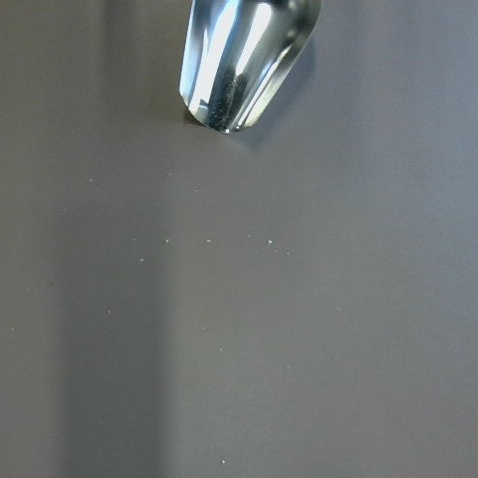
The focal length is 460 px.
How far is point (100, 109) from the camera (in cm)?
39.1
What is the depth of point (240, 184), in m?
0.389
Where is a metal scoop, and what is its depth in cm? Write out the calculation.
Position in the image: (245, 44)
Opposite edges: (184, 53), (289, 69)
Size in the image = √((289 - 184)² + (69 - 53)²) = 106 px
Actual size ≈ 8.4 cm
Depth = focal length × actual size / size in the image = 460 × 8.4 / 106 = 36.5 cm
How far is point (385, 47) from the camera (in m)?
0.388
